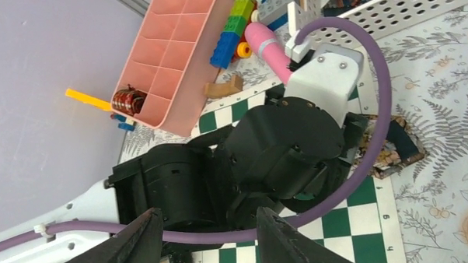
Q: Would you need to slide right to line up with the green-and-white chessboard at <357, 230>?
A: Yes.
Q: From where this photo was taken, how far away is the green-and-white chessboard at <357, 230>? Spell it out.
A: Forty-two centimetres.
